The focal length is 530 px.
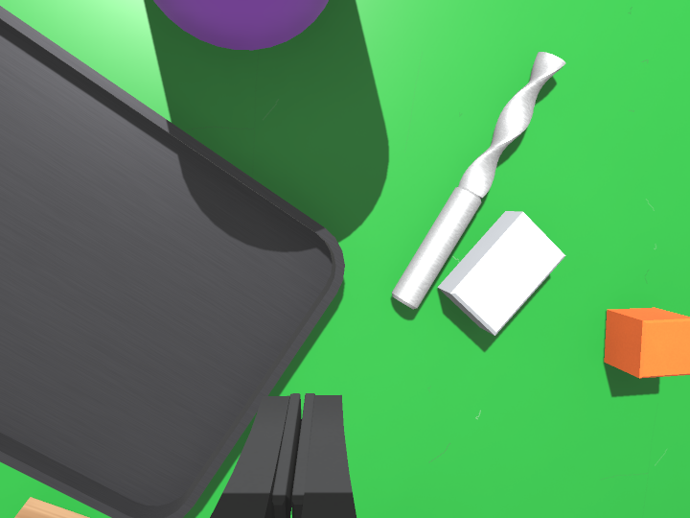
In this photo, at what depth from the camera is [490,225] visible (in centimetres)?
22.3

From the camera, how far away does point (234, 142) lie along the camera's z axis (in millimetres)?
202

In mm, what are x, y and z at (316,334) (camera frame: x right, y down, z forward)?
(-12, 31, 215)

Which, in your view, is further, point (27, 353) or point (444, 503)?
point (444, 503)

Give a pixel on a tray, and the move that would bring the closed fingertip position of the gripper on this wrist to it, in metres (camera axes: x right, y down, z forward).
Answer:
(135, 289), offset (-0.070, -0.022, 0.082)

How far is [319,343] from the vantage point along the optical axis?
21.6 cm

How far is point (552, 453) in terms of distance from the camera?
24.0cm

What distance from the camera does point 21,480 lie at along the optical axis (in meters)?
0.202

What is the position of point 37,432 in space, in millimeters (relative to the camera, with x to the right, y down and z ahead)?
(-116, 65, 198)

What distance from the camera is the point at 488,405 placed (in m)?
0.232

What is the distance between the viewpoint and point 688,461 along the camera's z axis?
0.828 ft

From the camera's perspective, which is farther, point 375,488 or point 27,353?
point 375,488

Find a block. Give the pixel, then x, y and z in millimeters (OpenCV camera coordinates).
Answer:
[501,270], at (62, 5, 207)

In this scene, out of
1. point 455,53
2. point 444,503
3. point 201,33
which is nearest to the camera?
point 201,33

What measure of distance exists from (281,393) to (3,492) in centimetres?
11.1

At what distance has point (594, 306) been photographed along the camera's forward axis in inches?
9.26

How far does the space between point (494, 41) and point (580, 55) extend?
0.038m

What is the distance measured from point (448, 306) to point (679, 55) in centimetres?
14.9

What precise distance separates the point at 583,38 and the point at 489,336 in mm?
131
